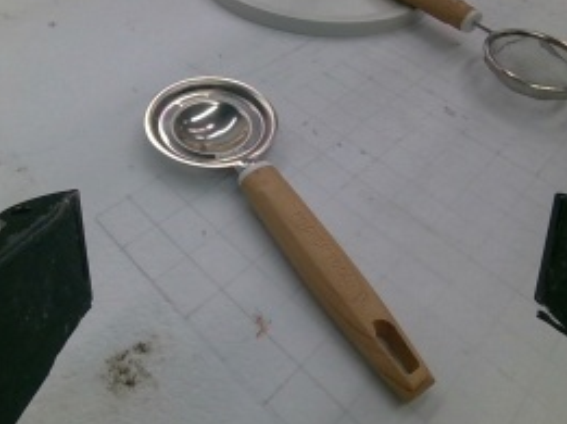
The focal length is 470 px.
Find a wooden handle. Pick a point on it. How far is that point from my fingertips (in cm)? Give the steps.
Where the fingertips would meet: at (305, 215), depth ≈ 11.4 cm
Wooden handle: at (326, 270), depth ≈ 20.0 cm
Forward = object depth - fingertip depth = 20.0 - 11.4 = 8.6 cm
Right of the fingertips ≈ 1.6 cm
Down from the fingertips ≈ 2.9 cm
Distance = sqrt(forward^2 + right^2 + down^2) = sqrt(8.6^2 + 1.6^2 + 2.9^2) = 9.2 cm
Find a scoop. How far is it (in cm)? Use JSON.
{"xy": [209, 120], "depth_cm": 26.3}
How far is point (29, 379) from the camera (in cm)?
7.4
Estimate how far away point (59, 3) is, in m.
0.36
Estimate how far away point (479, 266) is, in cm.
22.6
